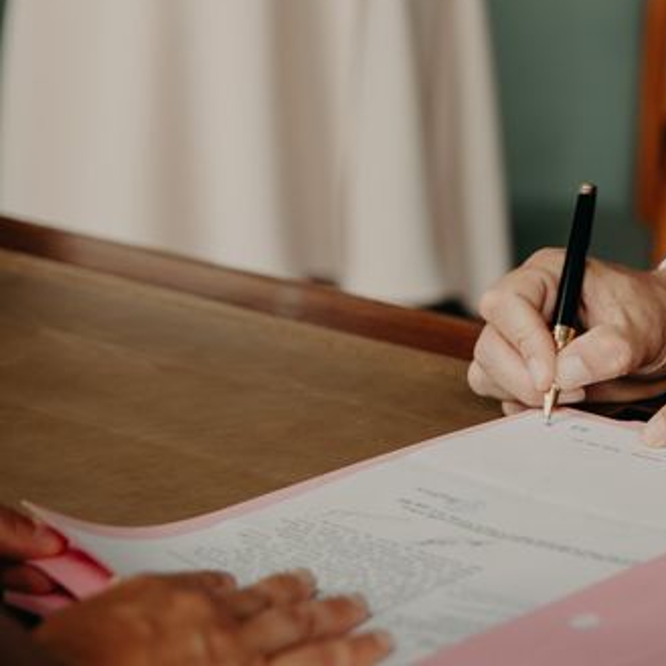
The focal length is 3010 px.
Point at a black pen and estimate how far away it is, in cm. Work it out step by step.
Location: (571, 280)
Edges: (547, 422), (588, 185)
Apparent span = sqrt((588 - 547)**2 + (422 - 185)**2) = 241 px
Real span ~ 12.8 cm
Depth = focal length * real span / apparent span = 3010 * 12.8 / 241 = 159.9 cm
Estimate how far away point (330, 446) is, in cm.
150.4
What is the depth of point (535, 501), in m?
1.418
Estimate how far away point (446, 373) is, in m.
1.622
